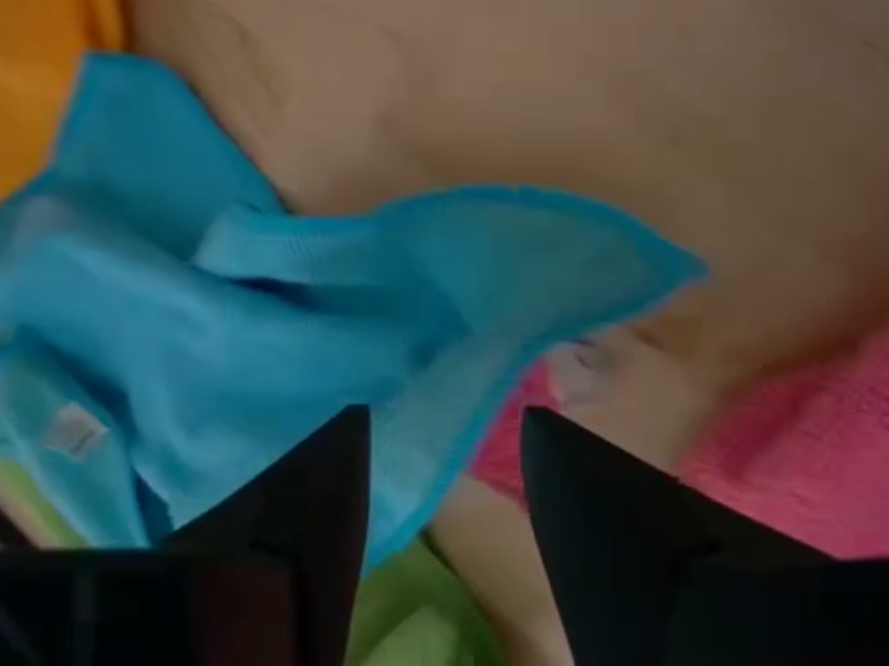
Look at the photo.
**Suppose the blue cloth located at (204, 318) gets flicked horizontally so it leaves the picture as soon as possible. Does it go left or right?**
left

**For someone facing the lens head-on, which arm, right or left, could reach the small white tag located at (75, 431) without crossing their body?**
right

